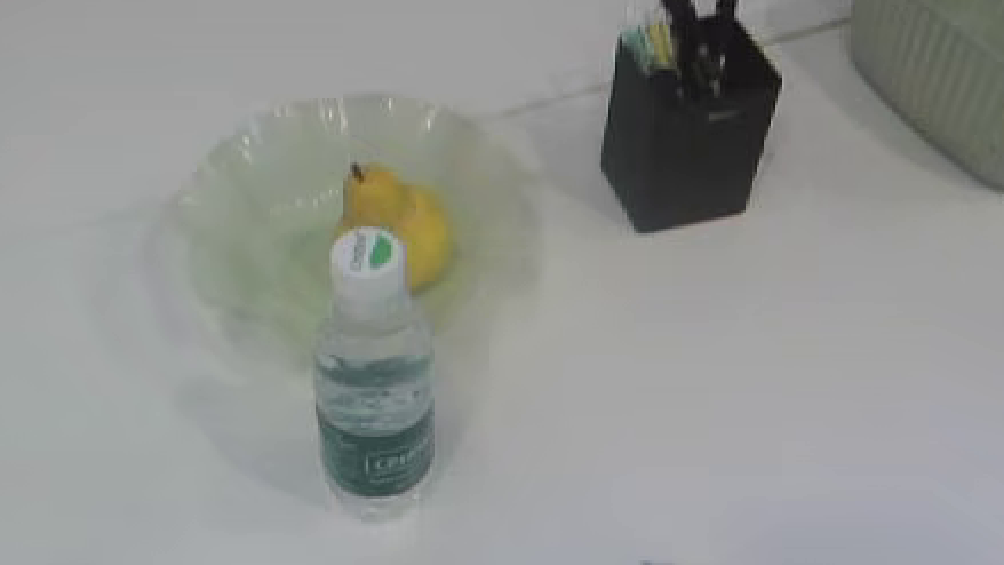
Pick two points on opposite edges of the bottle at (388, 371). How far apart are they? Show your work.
Physical size ≈ 5.5 cm
Opposite edges: (314, 375), (430, 370)
Size in the image = √((430 - 314)² + (375 - 370)²) = 116 px
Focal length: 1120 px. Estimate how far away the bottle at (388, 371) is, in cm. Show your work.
Depth = focal length × physical size / size in the image = 1120 × 5.5 / 116 = 53.1 cm
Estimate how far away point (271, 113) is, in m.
0.759
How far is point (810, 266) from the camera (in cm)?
69.4
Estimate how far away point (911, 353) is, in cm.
64.8
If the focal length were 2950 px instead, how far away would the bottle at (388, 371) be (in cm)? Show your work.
Depth = focal length × physical size / size in the image = 2950 × 5.5 / 116 = 139.9 cm
